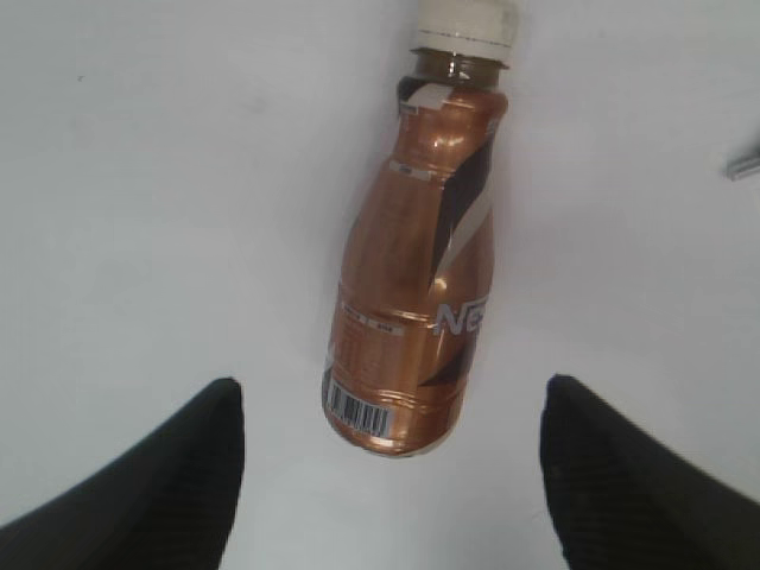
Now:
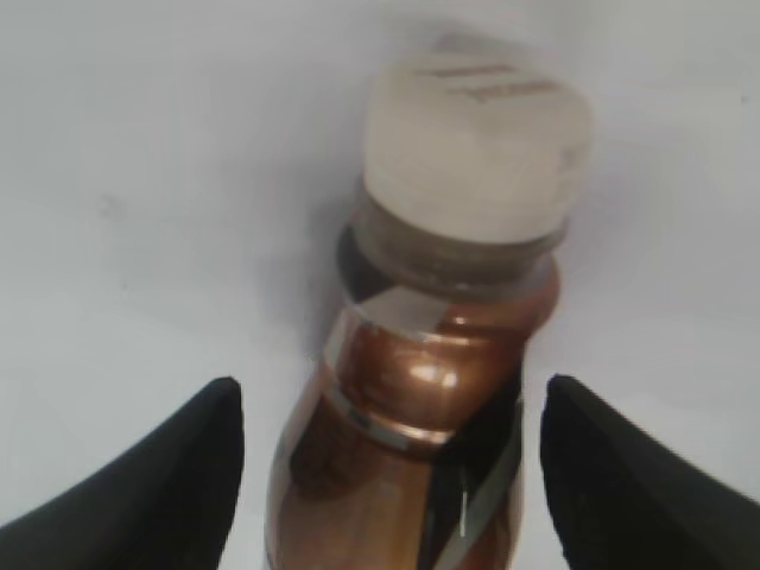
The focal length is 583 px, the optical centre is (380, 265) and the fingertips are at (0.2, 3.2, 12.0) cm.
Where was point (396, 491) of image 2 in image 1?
[423, 206]
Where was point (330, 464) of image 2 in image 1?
[386, 201]
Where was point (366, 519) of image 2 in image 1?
[405, 226]
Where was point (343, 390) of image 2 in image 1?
[397, 158]
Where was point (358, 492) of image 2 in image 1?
[402, 212]
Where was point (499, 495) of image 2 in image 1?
[478, 223]
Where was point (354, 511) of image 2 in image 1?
[398, 223]
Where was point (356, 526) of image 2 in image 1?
[400, 233]
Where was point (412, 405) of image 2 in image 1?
[433, 154]
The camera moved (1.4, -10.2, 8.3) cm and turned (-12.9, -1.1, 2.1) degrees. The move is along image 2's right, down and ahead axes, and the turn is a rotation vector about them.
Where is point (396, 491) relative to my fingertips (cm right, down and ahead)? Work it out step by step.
In image 1: (423, 206)
Lens distortion: small
Corrected for the turn = (423, 206) rotated by (12.9, 1.1, -2.1) degrees = (432, 66)
Parallax in y = 66 - 491 = -425 px
Pixels from centre = 66 - 265 = -199 px
Depth = (focal length * move down - pixels from centre * move ahead) / parallax = (583 * (-10.2) - (-199) * 8.3) / (-425) = (-5946.6 - (-1651.7)) / (-425) = -4294.9 / (-425) = 10.1 cm
Right of the camera = (x - centre x) * depth / focal length = (396 - 380) * 10.1 / 583 = 0.3 cm
Down from the camera = (y - centre y) * depth / focal length = (491 - 265) * 10.1 / 583 = 3.9 cm
From the fingertips = (right, down, depth) - fingertips = (0.3, 3.9, 10.1) - (0.2, 3.2, 12.0) = (0.1, 0.7, -1.9) cm
If I closed now, would that point be between the fingertips? yes
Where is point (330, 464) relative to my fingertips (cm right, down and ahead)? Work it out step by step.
In image 1: (386, 201)
Lens distortion: small
Corrected for the turn = (386, 201) rotated by (12.9, 1.1, -2.1) degrees = (393, 62)
Parallax in y = 62 - 464 = -402 px
Pixels from centre = 62 - 265 = -203 px
Depth = (focal length * move down - pixels from centre * move ahead) / parallax = (583 * (-10.2) - (-203) * 8.3) / (-402) = (-5946.6 - (-1684.9)) / (-402) = -4261.7 / (-402) = 10.6 cm
Right of the camera = (x - centre x) * depth / focal length = (330 - 380) * 10.6 / 583 = -0.9 cm
Down from the camera = (y - centre y) * depth / focal length = (464 - 265) * 10.6 / 583 = 3.6 cm
From the fingertips = (right, down, depth) - fingertips = (-0.9, 3.6, 10.6) - (0.2, 3.2, 12.0) = (-1.1, 0.4, -1.4) cm
If I closed now, would that point be between the fingertips? yes
